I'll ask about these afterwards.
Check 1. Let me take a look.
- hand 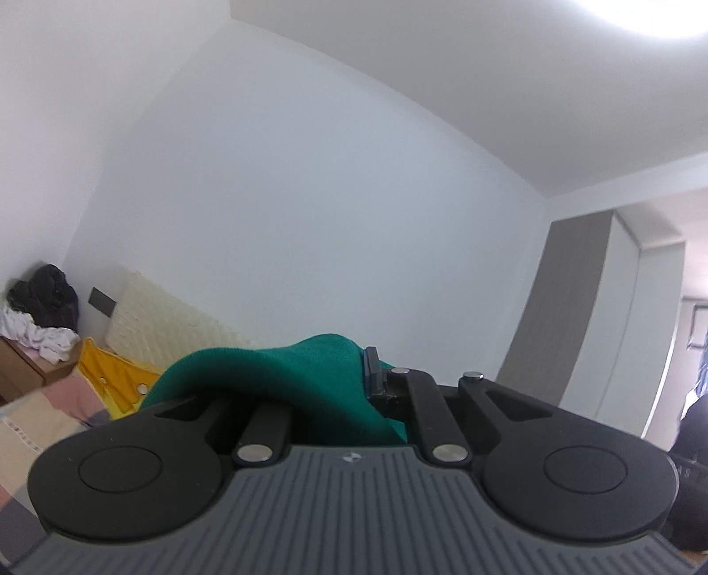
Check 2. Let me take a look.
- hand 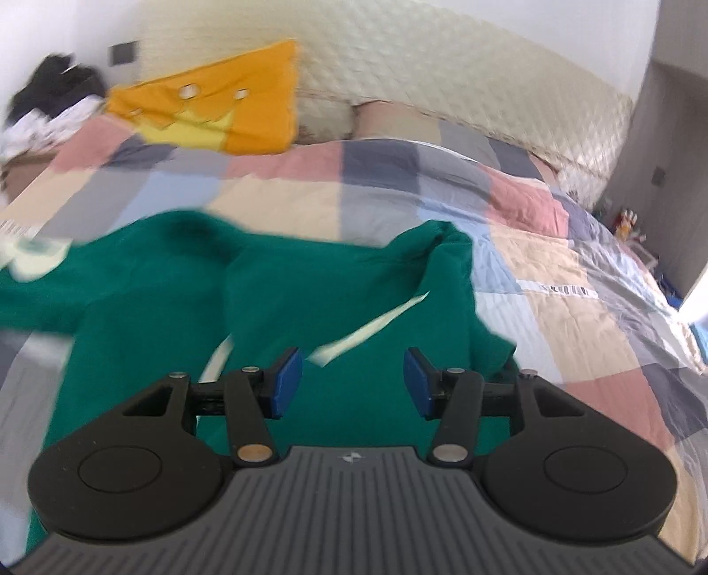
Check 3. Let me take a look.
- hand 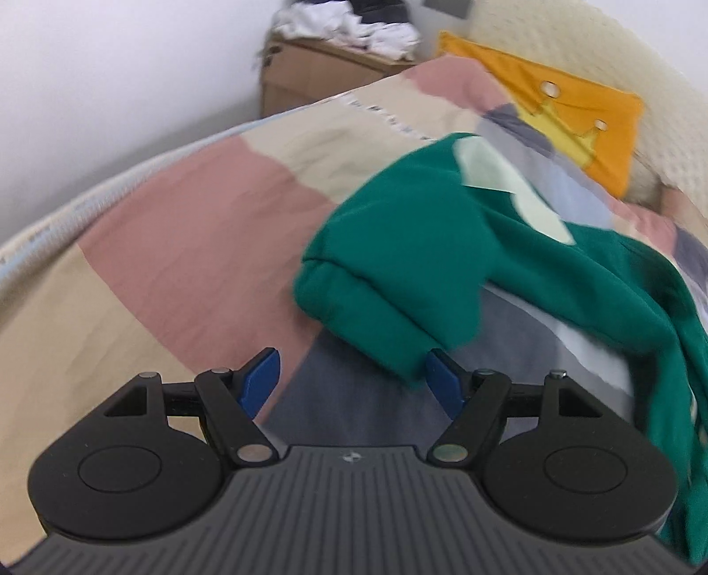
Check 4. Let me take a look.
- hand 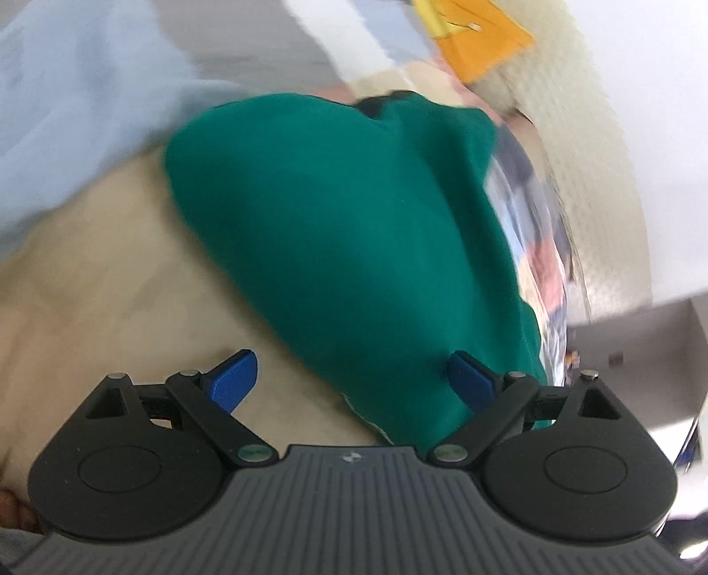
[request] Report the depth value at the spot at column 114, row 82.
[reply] 12cm
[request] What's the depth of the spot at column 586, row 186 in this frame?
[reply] 101cm
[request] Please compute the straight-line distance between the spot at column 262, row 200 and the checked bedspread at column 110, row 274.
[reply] 8cm
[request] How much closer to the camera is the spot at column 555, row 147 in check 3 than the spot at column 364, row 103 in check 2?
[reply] 26cm
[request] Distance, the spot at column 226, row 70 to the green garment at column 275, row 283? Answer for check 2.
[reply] 73cm
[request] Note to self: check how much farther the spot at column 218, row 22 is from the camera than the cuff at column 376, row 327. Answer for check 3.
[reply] 49cm
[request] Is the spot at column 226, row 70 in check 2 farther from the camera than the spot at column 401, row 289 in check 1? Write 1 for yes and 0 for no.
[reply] 0
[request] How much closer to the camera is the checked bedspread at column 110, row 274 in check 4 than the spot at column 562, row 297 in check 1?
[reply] 138cm
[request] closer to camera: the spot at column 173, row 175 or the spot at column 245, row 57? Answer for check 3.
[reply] the spot at column 173, row 175
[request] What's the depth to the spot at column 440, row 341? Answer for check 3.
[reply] 20cm
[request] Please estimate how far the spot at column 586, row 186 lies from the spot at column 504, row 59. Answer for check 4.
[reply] 55cm
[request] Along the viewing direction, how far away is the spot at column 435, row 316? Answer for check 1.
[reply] 164cm
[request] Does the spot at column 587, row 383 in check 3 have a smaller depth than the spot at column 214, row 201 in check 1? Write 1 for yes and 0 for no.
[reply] 1
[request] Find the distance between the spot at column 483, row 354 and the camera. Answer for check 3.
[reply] 23cm
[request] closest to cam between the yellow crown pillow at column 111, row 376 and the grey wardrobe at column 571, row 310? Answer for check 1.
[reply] the yellow crown pillow
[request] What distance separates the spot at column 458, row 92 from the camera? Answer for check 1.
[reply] 144cm
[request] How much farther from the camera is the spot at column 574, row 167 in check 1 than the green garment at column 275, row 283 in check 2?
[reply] 118cm
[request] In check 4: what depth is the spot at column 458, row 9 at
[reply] 72cm
